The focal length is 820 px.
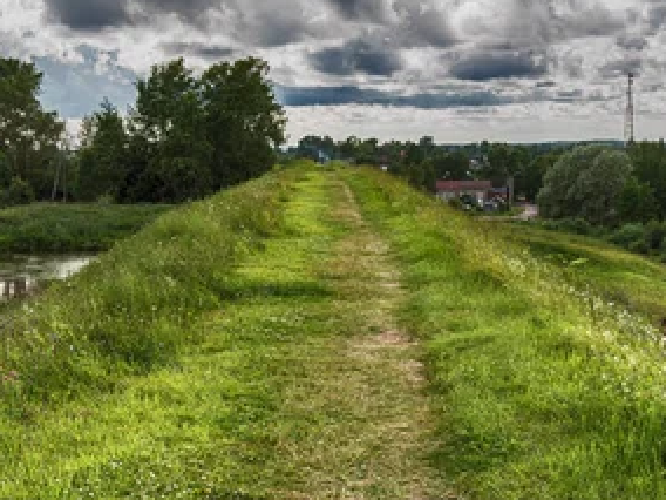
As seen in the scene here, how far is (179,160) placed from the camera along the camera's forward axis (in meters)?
74.2

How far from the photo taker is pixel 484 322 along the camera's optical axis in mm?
9733

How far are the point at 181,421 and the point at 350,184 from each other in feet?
128

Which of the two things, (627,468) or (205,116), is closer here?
(627,468)

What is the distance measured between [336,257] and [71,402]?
33.4 ft

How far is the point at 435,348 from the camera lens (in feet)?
29.1

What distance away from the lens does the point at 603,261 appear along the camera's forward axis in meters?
47.0

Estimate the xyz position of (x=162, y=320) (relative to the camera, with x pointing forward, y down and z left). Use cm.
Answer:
(966, 84, 202)

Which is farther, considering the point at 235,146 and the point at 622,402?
the point at 235,146

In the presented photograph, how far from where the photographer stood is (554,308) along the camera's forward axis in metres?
10.1

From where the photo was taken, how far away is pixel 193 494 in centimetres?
504

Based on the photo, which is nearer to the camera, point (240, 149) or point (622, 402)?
point (622, 402)

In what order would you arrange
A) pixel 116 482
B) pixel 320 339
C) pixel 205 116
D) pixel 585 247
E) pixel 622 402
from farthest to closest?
pixel 205 116
pixel 585 247
pixel 320 339
pixel 622 402
pixel 116 482

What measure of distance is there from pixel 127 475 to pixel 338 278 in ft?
29.3

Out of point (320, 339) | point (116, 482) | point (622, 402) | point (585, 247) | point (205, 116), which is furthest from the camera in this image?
point (205, 116)

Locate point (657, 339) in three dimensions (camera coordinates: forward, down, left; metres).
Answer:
(9.51, 1.04, -3.75)

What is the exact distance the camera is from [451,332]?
378 inches

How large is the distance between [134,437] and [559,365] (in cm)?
388

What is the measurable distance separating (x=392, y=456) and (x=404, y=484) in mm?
507

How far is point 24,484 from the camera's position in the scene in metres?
5.07

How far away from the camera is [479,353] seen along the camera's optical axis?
8.38 m

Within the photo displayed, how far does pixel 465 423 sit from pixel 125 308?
5.22 m

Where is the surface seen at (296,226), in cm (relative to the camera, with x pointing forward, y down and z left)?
(2234, -61, 99)
